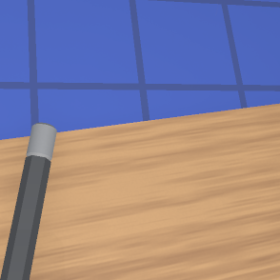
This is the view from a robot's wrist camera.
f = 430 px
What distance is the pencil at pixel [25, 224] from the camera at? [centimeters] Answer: 14.3 centimeters
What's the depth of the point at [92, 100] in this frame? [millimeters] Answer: 177 millimeters
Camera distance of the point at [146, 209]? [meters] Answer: 0.165 meters
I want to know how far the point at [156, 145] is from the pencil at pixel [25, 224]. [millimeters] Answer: 61 millimeters
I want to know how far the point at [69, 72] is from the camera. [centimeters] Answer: 17.9 centimeters
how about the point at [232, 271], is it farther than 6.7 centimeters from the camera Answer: yes
